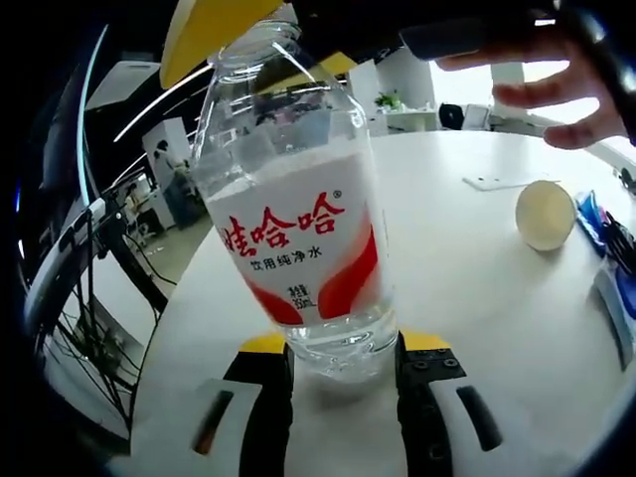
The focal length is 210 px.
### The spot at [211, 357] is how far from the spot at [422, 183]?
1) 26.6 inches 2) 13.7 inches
2

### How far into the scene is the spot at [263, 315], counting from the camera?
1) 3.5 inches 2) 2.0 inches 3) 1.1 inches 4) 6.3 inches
4

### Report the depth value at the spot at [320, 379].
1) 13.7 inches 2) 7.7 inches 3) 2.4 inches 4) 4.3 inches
4

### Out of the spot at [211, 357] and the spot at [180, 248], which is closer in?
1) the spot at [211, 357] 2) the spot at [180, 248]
1

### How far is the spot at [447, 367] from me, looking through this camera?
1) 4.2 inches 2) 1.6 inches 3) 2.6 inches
3

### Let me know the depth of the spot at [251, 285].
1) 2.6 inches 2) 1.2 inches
1

